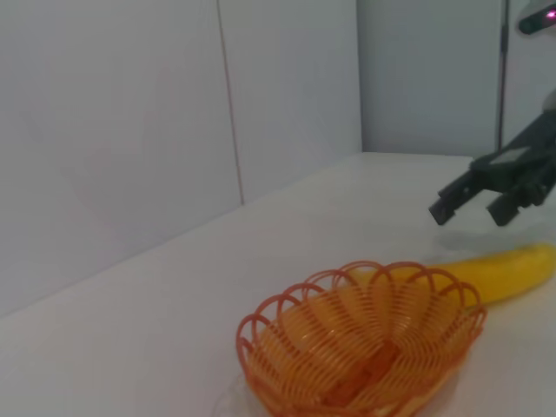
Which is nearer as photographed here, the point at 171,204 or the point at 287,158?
the point at 171,204

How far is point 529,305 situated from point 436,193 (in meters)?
0.31

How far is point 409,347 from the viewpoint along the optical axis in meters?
0.35

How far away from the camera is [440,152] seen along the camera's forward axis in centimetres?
90.8

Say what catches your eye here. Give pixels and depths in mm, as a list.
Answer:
- banana (504,270): 419 mm
- basket (365,347): 353 mm

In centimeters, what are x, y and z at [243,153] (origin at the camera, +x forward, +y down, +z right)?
(71.8, -7.8, -3.9)

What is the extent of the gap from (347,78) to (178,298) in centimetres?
56.7

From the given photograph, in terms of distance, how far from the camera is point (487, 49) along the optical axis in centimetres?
81.5

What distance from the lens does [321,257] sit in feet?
1.78

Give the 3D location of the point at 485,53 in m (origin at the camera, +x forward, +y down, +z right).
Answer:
(0.820, -0.242, 0.326)

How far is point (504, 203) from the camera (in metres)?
0.45

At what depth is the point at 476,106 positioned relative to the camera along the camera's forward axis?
85.1 cm

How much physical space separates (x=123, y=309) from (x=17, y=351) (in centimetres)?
8.9

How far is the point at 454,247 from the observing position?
532mm

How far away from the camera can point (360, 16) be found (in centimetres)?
91.8

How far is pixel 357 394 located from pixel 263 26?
53.9cm

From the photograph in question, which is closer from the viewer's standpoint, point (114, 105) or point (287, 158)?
point (114, 105)

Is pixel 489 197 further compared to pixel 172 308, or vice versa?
pixel 489 197
